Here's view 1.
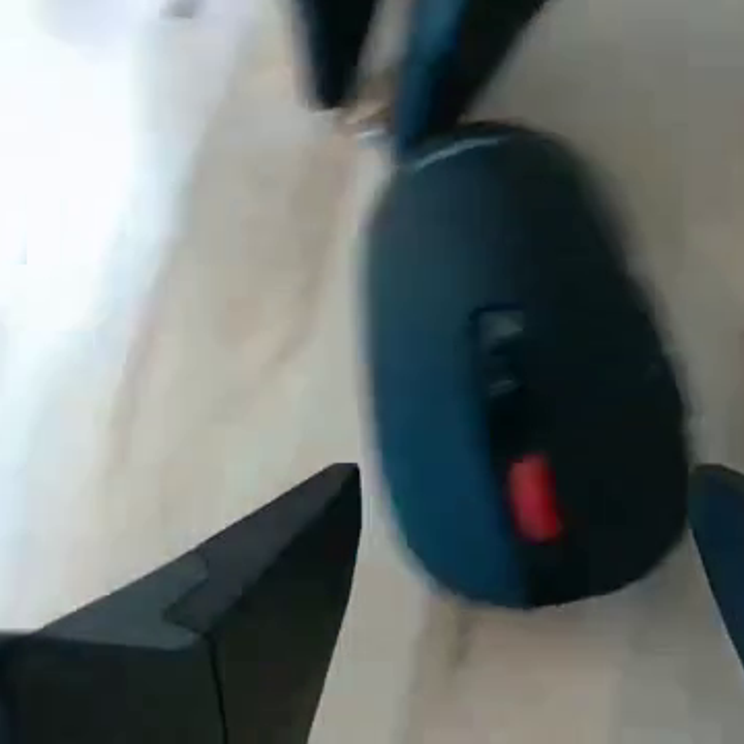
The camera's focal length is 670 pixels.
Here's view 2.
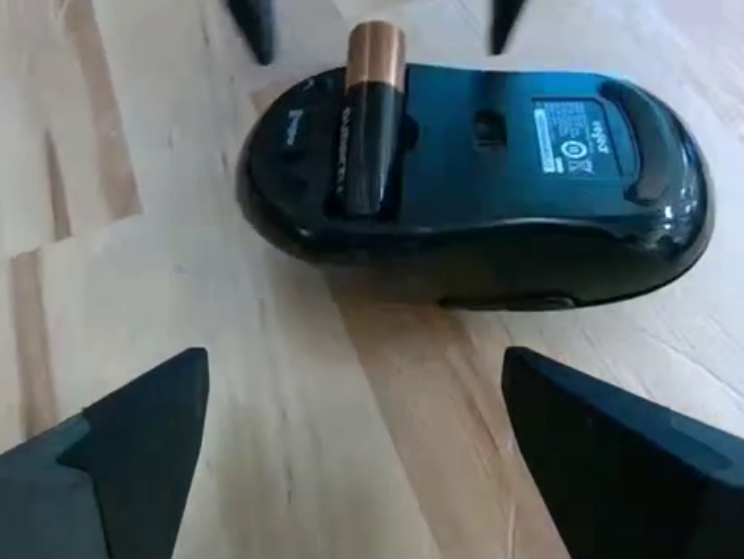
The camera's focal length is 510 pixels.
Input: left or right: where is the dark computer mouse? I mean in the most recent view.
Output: Right
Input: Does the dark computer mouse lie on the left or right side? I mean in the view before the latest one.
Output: Right
